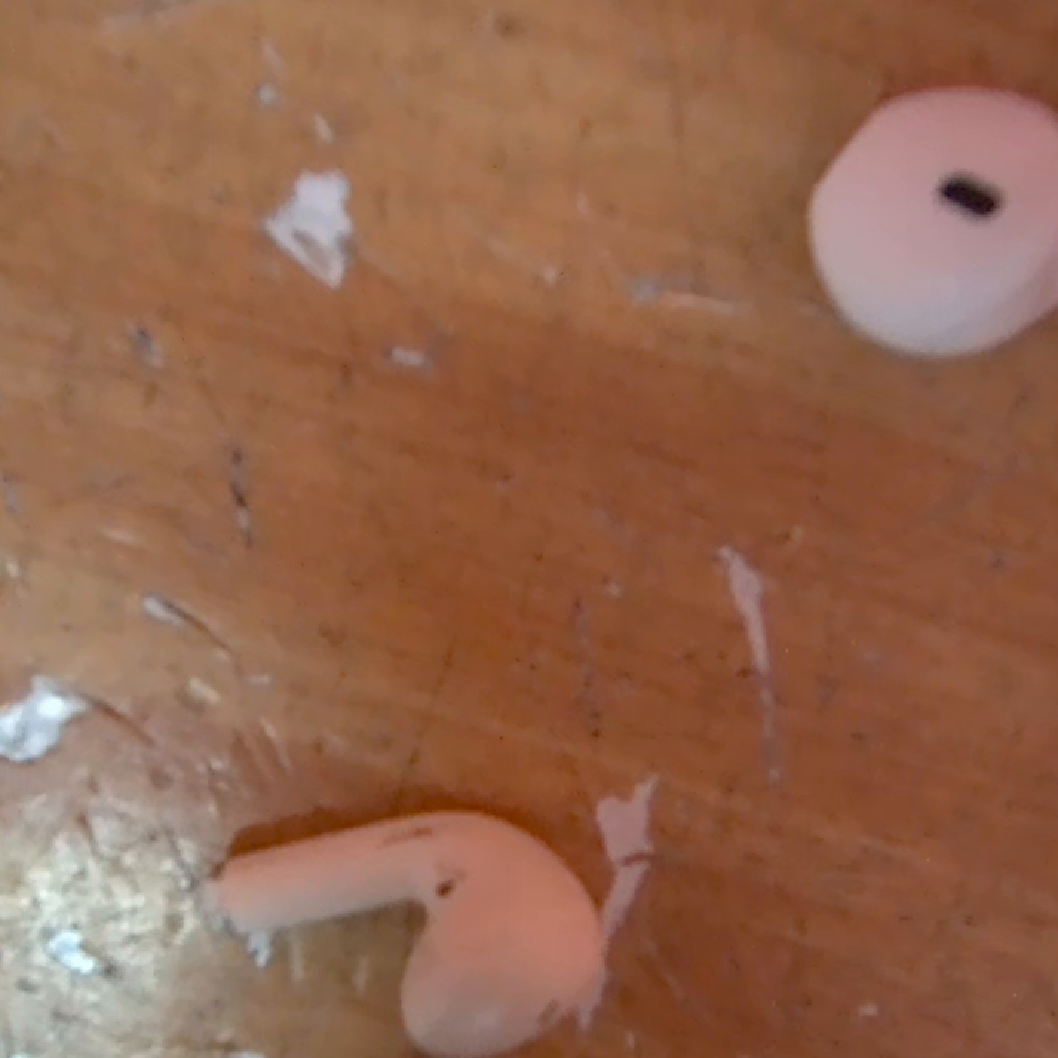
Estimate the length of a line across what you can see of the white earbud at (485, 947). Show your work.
Physical span ≈ 2.5 cm
Endpoints: (315, 838), (578, 1008)
Span in pixels = √((578 - 315)² + (1008 - 838)²) = 313 px
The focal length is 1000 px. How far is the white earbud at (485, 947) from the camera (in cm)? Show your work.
Depth = focal length × physical span / span in pixels = 1000 × 2.5 / 313 = 8.0 cm
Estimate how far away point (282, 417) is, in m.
0.078
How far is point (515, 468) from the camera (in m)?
0.079
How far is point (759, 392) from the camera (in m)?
0.077
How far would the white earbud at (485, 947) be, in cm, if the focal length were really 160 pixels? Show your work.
Depth = focal length × physical span / span in pixels = 160 × 2.5 / 313 = 1.3 cm
